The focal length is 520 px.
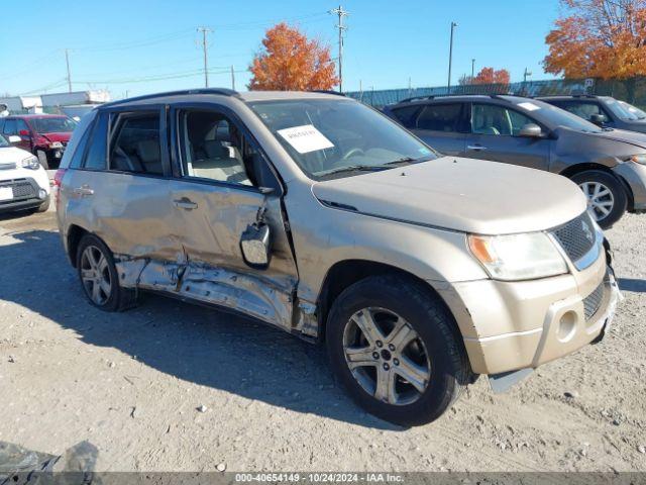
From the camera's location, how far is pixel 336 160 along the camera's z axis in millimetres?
3508

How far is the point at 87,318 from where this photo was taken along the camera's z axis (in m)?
4.65

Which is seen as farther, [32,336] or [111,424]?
[32,336]

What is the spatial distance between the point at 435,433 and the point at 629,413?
1110mm

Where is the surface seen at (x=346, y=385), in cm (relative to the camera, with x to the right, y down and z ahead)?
(14, 85, 310)

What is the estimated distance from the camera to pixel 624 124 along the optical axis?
10664 millimetres

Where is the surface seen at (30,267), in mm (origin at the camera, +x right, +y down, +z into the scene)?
(-3455, 292, 6176)

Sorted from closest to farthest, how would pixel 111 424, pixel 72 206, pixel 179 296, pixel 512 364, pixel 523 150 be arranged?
1. pixel 512 364
2. pixel 111 424
3. pixel 179 296
4. pixel 72 206
5. pixel 523 150

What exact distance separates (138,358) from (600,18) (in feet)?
101

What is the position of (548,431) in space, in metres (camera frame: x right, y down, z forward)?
(1.22, 1.02, 2.83)

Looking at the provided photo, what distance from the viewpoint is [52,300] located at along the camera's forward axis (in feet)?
16.8

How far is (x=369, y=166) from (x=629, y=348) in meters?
2.19

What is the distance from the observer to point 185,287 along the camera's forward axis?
396 centimetres

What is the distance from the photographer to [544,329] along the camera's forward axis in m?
2.55

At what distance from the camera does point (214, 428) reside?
300 cm

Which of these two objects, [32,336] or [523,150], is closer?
[32,336]

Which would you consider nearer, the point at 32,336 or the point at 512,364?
the point at 512,364

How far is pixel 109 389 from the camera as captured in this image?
11.4 feet

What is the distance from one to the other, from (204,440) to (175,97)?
2534 millimetres

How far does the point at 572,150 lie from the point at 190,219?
17.4 feet

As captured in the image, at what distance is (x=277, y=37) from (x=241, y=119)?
40.0 meters

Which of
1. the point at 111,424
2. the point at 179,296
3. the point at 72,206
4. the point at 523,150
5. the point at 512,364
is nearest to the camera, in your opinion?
the point at 512,364

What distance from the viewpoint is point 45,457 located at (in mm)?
2820
